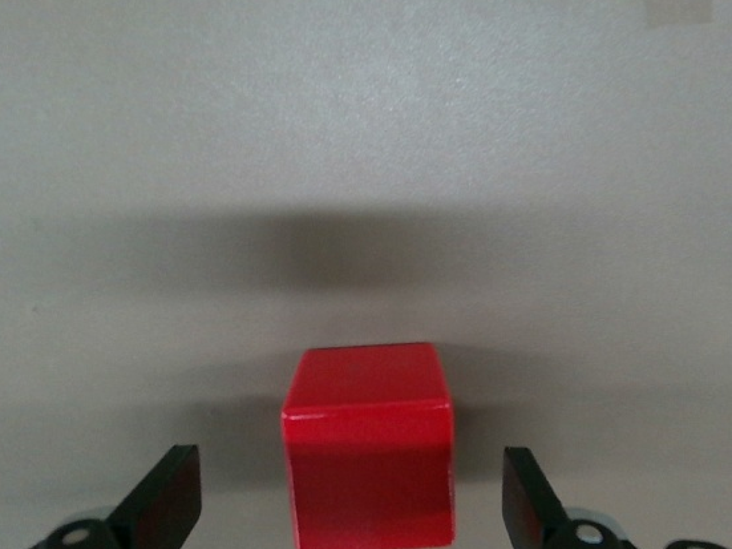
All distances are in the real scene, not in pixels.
The distance from pixel (13, 56) to pixel (443, 323) is 173 mm.
In camera coordinates, pixel (246, 158) has a depth of 179 mm.
As the crow flies, pixel (210, 472) to pixel (113, 24) is 166 mm.
The range from the camera to pixel (443, 323) is 191 mm.
The estimated distance from pixel (720, 37) to pixel (217, 335) is 206 mm.
In this image, the depth of pixel (217, 335) is roughly 193 mm.
